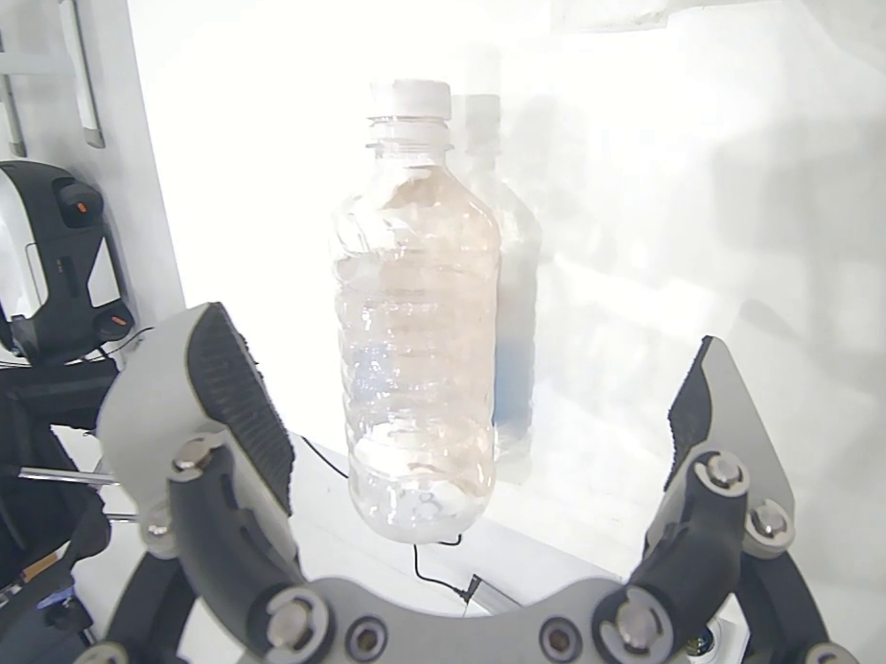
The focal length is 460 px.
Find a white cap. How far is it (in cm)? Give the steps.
Location: (407, 97)
Edge pixels: (373, 98), (450, 100)
Size in pixels = √((450 − 373)² + (100 − 98)²) = 77 px
True size ≈ 2.5 cm
Depth = focal length × true size / size in pixels = 460 × 2.5 / 77 = 14.9 cm
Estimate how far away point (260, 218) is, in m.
0.263
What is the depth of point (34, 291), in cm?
136.4
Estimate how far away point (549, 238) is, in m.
0.182
